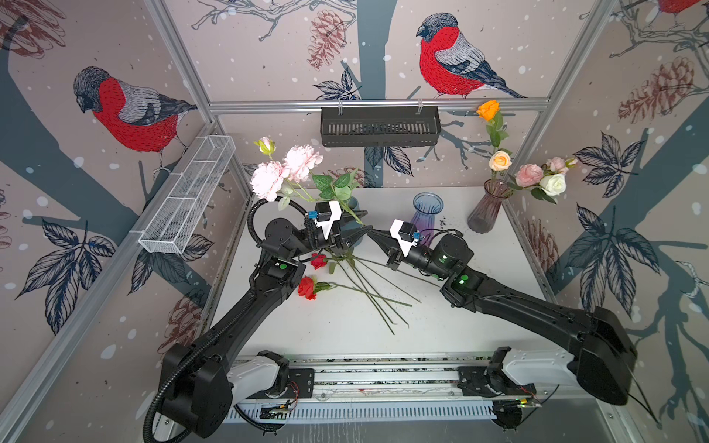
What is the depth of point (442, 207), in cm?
89.5
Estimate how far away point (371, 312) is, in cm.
87.7
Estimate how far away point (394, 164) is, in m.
1.205
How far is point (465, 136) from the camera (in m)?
1.097
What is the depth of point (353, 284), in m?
0.941
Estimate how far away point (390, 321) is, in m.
0.857
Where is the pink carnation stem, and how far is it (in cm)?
(530, 175), 82.9 cm
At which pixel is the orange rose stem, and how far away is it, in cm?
(488, 110), 90.5 cm
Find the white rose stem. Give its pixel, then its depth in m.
(551, 185), 0.668 m
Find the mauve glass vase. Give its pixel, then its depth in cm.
(481, 219), 106.2 cm
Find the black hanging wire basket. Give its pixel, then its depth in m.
(356, 129), 1.096 m
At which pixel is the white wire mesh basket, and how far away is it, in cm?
(206, 159), 91.9 cm
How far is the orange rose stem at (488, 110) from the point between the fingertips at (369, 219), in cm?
61.4
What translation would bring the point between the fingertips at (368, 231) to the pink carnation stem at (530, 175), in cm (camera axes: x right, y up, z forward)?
50.2, 16.2, 17.5
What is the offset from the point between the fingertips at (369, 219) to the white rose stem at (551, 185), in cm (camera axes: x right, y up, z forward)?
45.4, 8.3, 4.2
